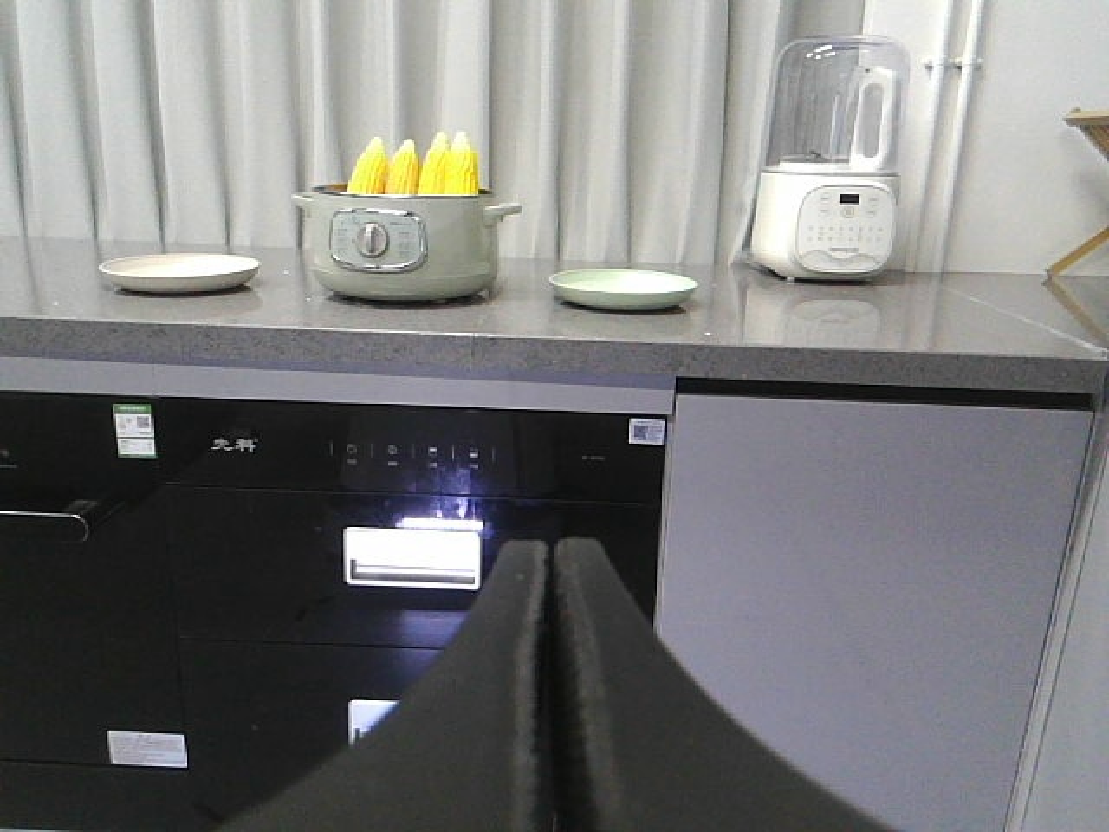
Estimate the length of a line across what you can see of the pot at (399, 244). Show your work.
Actual size ≈ 23.6 cm
Edge pixels: (308, 240), (495, 249)
Size in pixels = √((495 - 308)² + (249 - 240)²) = 187 px
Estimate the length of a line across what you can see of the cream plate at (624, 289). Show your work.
Actual size ≈ 17.9 cm
Edge pixels: (555, 289), (695, 289)
Size in pixels = 695 - 555 = 140 px
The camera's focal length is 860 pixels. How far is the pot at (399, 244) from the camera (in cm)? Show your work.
Distance from the camera = focal length · actual size / size in pixels = 860 · 23.6 / 187 = 108.5 cm
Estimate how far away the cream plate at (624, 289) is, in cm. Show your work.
Distance from the camera = focal length · actual size / size in pixels = 860 · 17.9 / 140 = 110.0 cm
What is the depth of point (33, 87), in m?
1.500
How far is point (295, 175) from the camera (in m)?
1.546
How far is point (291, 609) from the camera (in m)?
1.063
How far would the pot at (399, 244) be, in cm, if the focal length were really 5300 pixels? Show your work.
Distance from the camera = focal length · actual size / size in pixels = 5300 · 23.6 / 187 = 668.9 cm
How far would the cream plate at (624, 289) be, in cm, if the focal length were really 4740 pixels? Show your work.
Distance from the camera = focal length · actual size / size in pixels = 4740 · 17.9 / 140 = 606.0 cm
